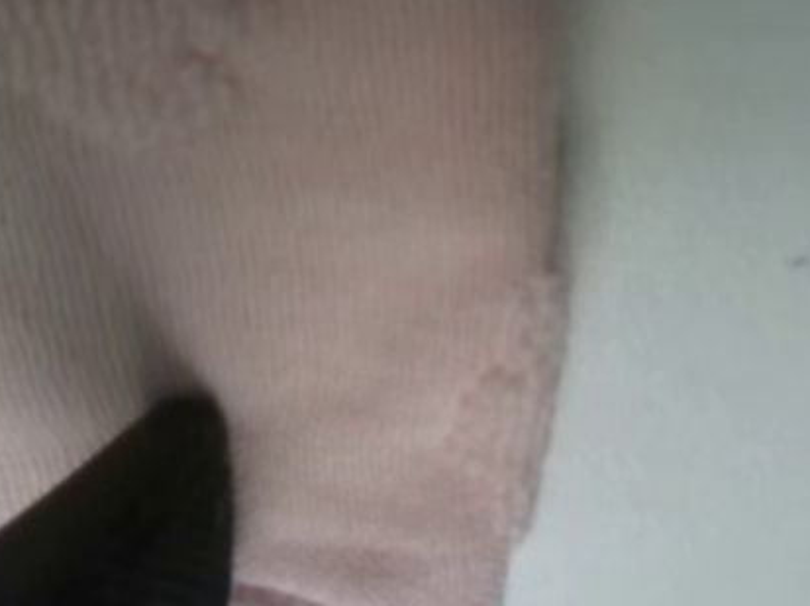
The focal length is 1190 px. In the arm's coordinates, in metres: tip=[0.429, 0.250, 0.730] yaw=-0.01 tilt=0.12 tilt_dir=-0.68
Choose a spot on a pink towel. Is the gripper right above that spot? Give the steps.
Pink towel: at (234, 101)
Where the gripper would land: (579, 419)
Gap right in the image ≈ -0.030 m
Gap up in the image ≈ 0.041 m
Image right, in the arm's axes = (cos(yaw), sin(yaw)) = (cos(-0.01), sin(-0.01)) = (1.000, -0.010)
Image up, in the arm's axes = (-sin(yaw), cos(yaw)) = (0.010, 1.000)
Move = gap right · image right + gap up · image up = -0.030 · (1.000, -0.010) + 0.041 · (0.010, 1.000) = (-0.030, 0.041) m
Target = tip + move = (0.429, 0.250) + (-0.030, 0.041) = (0.399, 0.291) m
Distance to move = √((-0.030)² + 0.041²) = 0.051 m
Lined up (within 0.02 m)? 0.051 ≥ 0.02, so no
